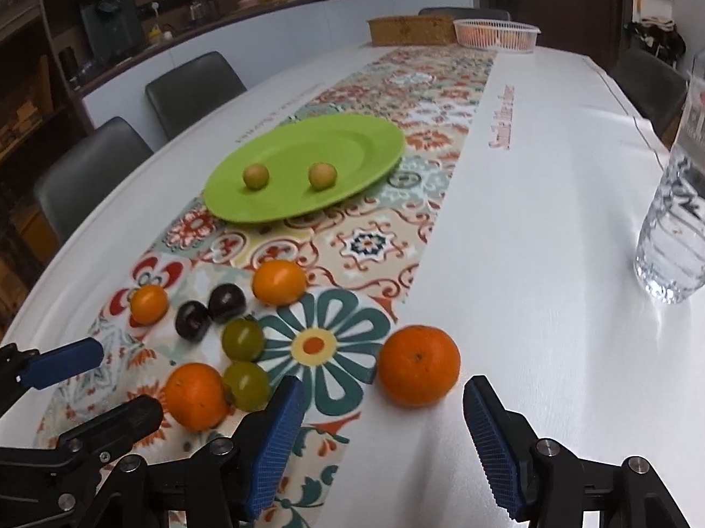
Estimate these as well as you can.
Compared with 2 cm, is the lone orange near column 419, row 365 narrower? -> No
With respect to the green plate near column 324, row 141, where is the lone orange near column 419, row 365 in depth from the camera: closer or farther? -> Closer
Is the lone orange near column 419, row 365 down or up from the green plate near column 324, row 141, going by the image? -> Down
